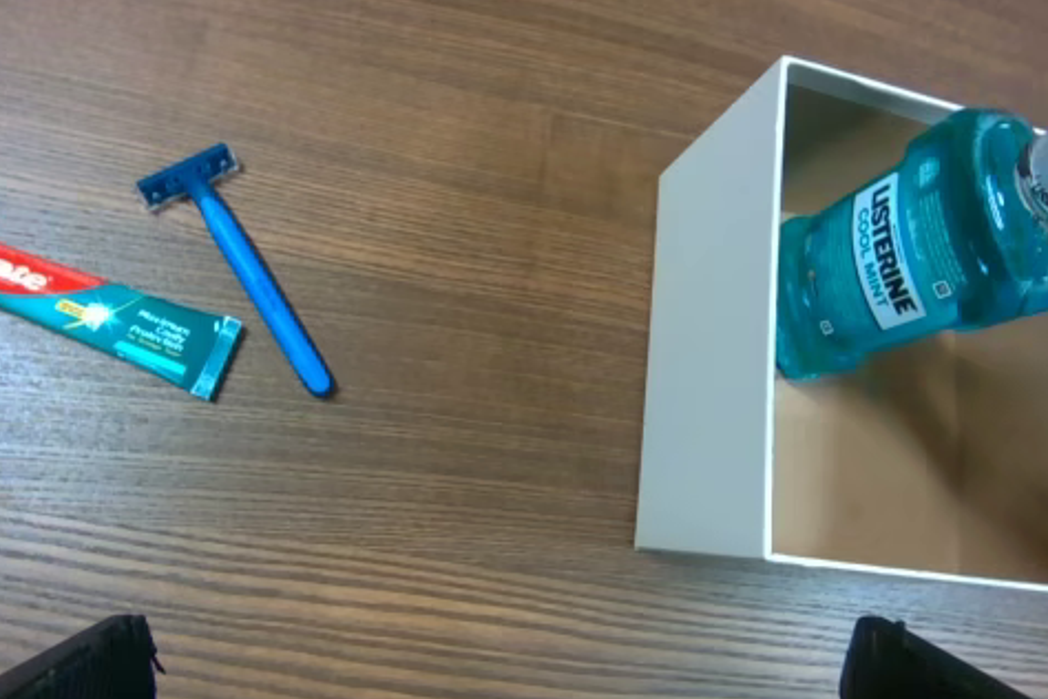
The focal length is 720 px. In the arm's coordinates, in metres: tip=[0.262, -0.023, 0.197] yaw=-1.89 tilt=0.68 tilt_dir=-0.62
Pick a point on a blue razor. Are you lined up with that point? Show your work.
Blue razor: pixel (184, 182)
Spot straight below the gripper: (379, 570)
Offset right in the image ≈ -0.087 m
Offset up in the image ≈ 0.155 m
Image right, in the arm's axes = (cos(yaw), sin(yaw)) = (cos(-1.89), sin(-1.89)) = (-0.314, -0.949)
Image up, in the arm's axes = (-sin(yaw), cos(yaw)) = (0.949, -0.314)
Move = offset right × image right + offset up × image up = -0.087 × (-0.314, -0.949) + 0.155 × (0.949, -0.314) = (0.174, 0.034) m
Target = tip + move = (0.262, -0.023) + (0.174, 0.034) = (0.436, 0.011) m
Length of the move = √(0.174² + 0.034²) = 0.177 m
Lined up (within 0.02 m)? 0.177 ≥ 0.02, so no
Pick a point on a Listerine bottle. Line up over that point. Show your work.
Listerine bottle: pixel (931, 255)
Spot straight below the gripper: (379, 570)
Offset right in the image ≈ 0.178 m
Offset up in the image ≈ 0.112 m
Image right, in the arm's axes = (cos(yaw), sin(yaw)) = (cos(-1.89), sin(-1.89)) = (-0.314, -0.949)
Image up, in the arm's axes = (-sin(yaw), cos(yaw)) = (0.949, -0.314)
Move = offset right × image right + offset up × image up = 0.178 × (-0.314, -0.949) + 0.112 × (0.949, -0.314) = (0.050, -0.204) m
Target = tip + move = (0.262, -0.023) + (0.050, -0.204) = (0.312, -0.227) m
Length of the move = √(0.050² + (-0.204)²) = 0.210 m
Already lined up (within 0.02 m)? 0.210 ≥ 0.02, so no
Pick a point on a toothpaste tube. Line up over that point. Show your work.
Toothpaste tube: pixel (164, 337)
Spot straight below the gripper: (379, 570)
Offset right in the image ≈ -0.089 m
Offset up in the image ≈ 0.090 m
Image right, in the arm's axes = (cos(yaw), sin(yaw)) = (cos(-1.89), sin(-1.89)) = (-0.314, -0.949)
Image up, in the arm's axes = (-sin(yaw), cos(yaw)) = (0.949, -0.314)
Move = offset right × image right + offset up × image up = -0.089 × (-0.314, -0.949) + 0.090 × (0.949, -0.314) = (0.113, 0.056) m
Target = tip + move = (0.262, -0.023) + (0.113, 0.056) = (0.375, 0.033) m
Length of the move = √(0.113² + 0.056²) = 0.126 m
Already lined up (within 0.02 m)? 0.126 ≥ 0.02, so no
